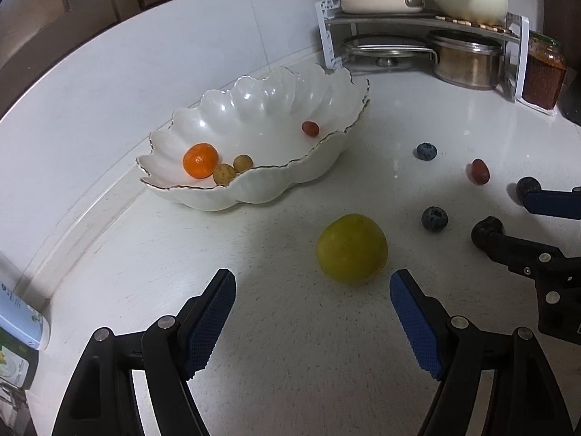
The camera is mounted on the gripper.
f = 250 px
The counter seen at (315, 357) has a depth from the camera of 14.2 cm.
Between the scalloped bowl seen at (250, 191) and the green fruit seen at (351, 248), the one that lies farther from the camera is the scalloped bowl.
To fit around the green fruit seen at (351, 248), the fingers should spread 4.7 cm.
